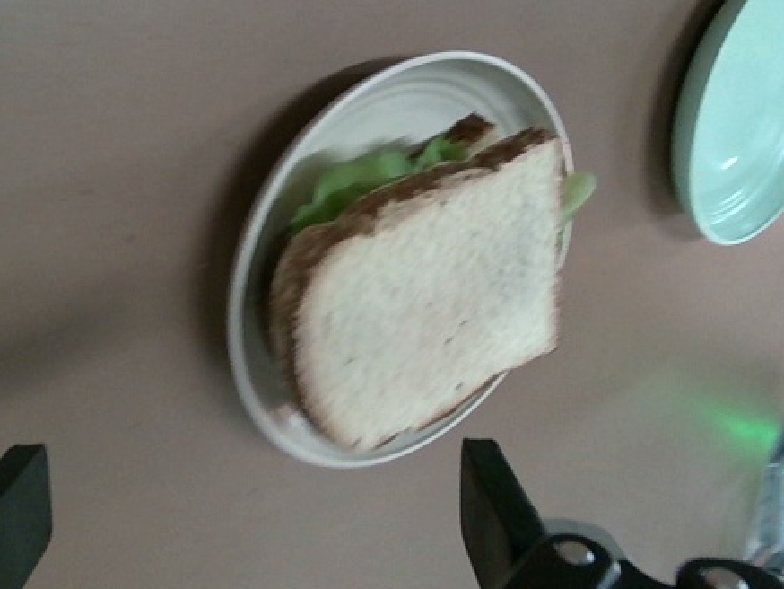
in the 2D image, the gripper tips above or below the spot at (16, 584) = Above
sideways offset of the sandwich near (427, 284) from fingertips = Right: 60 mm
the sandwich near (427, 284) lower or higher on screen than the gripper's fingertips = Higher
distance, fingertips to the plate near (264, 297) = 127 mm
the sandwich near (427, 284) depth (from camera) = 278 mm
